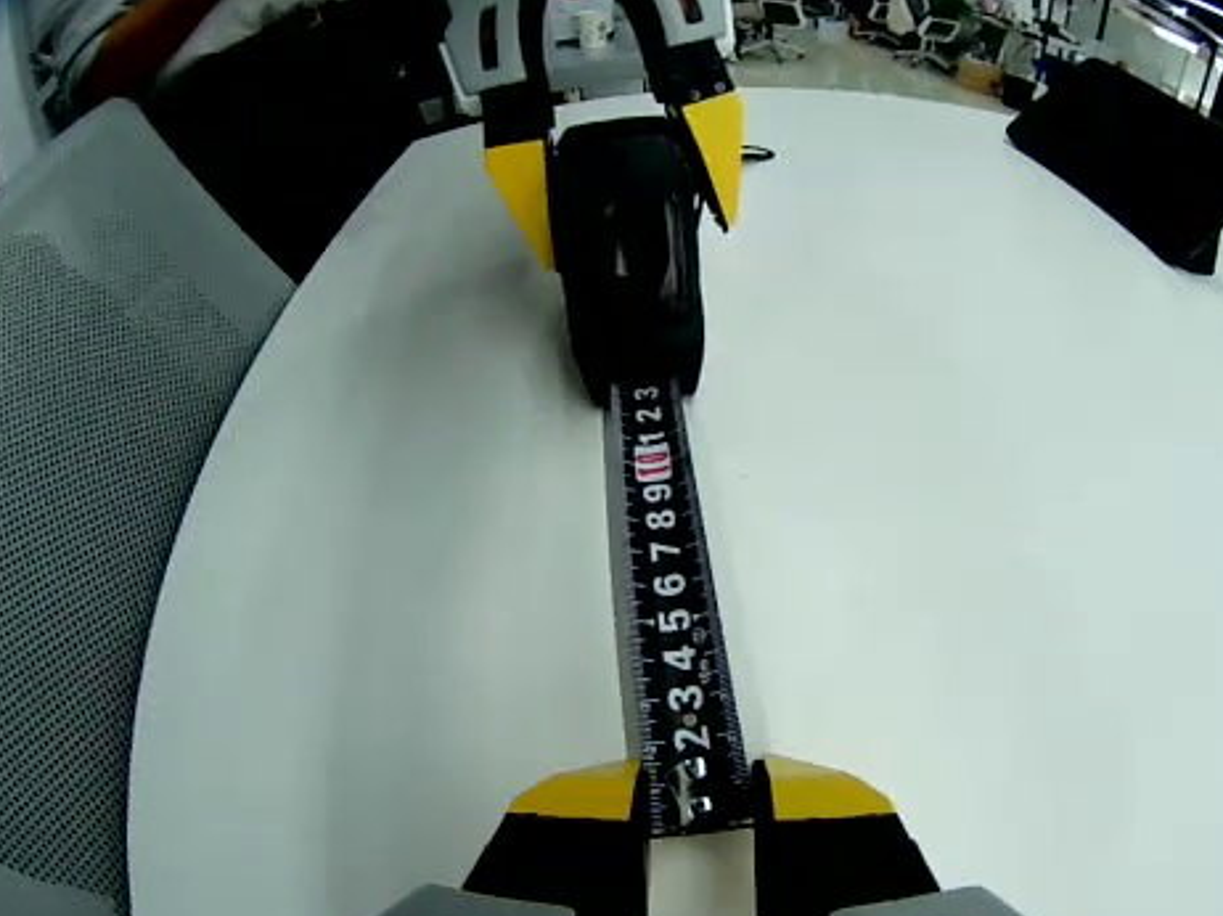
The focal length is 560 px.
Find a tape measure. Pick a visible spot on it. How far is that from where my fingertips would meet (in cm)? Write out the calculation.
Where the fingertips would meet: at (702, 756), depth ≈ 12.5 cm
Tape measure: at (684, 724), depth ≈ 12.1 cm
Ahead = object depth - fingertip depth = 12.1 - 12.5 = -0.4 cm
Right of the fingertips ≈ -0.4 cm
Down from the fingertips ≈ -1.0 cm
Straight-line distance = sqrt(ahead^2 + right^2 + down^2) = sqrt((-0.4)^2 + (-0.4)^2 + (-1.0)^2) = 1.1 cm
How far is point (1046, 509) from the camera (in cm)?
16.3
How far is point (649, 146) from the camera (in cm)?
14.5
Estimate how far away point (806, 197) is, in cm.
28.9
